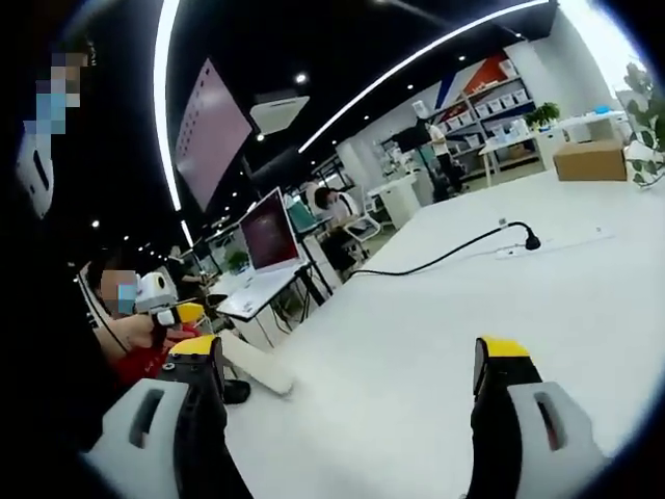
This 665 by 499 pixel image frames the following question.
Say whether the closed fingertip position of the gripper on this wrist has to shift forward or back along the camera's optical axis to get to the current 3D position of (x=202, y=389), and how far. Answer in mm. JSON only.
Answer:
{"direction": "back", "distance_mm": 71}

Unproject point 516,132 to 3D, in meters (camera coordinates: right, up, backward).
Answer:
(2.267, 1.454, -1.929)

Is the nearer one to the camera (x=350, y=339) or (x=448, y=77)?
(x=350, y=339)

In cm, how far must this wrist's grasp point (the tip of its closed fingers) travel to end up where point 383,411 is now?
18.4

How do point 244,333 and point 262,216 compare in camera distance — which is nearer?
point 262,216

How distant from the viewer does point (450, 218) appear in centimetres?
72.7

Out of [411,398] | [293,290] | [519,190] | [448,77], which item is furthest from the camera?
[448,77]

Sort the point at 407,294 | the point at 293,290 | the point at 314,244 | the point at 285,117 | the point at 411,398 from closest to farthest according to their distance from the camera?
1. the point at 411,398
2. the point at 407,294
3. the point at 314,244
4. the point at 293,290
5. the point at 285,117

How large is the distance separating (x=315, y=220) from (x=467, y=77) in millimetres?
5157

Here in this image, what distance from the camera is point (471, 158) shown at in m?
4.252

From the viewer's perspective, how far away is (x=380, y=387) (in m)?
0.257

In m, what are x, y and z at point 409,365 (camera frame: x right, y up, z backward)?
(0.094, -0.175, -0.270)

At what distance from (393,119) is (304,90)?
320.0cm

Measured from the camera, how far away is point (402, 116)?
5180 millimetres

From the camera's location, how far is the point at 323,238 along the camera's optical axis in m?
2.509

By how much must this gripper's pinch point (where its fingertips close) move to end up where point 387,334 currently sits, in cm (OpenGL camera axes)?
(6.6, -10.8, -23.9)

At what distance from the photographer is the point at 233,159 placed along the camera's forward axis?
0.561 m

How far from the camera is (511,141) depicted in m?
1.835

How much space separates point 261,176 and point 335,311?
5.635ft

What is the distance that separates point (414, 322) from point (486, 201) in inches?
23.44

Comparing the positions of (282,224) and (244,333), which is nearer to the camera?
(282,224)

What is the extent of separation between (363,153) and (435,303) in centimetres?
599.9

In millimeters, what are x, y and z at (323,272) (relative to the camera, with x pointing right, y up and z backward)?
(-210, -306, -2263)

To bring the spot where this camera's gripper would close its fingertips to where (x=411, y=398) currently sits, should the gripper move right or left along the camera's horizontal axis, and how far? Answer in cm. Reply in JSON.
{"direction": "right", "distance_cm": 7.3}

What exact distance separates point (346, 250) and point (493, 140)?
8.676 ft

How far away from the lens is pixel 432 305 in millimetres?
371

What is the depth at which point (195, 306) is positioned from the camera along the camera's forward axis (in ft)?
0.900
